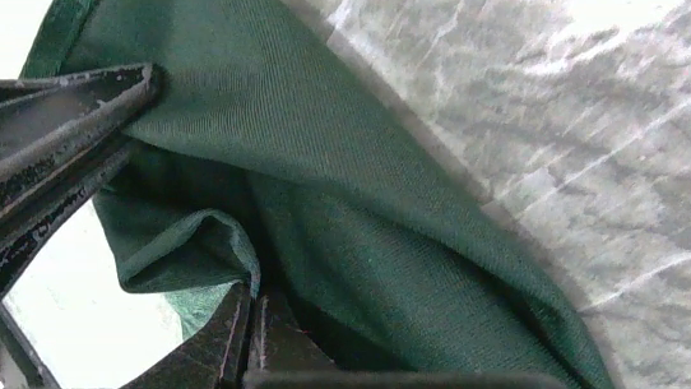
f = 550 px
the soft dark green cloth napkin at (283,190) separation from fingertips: 1.5 inches
